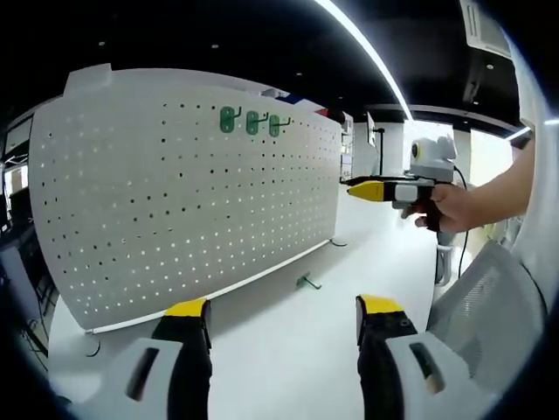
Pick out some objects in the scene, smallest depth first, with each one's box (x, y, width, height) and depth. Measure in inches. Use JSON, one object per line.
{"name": "green hook", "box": [220, 107, 22, 26], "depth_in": 10.3}
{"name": "green hook", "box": [246, 111, 23, 24], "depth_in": 11.7}
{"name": "green hook", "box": [296, 272, 26, 18], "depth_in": 14.9}

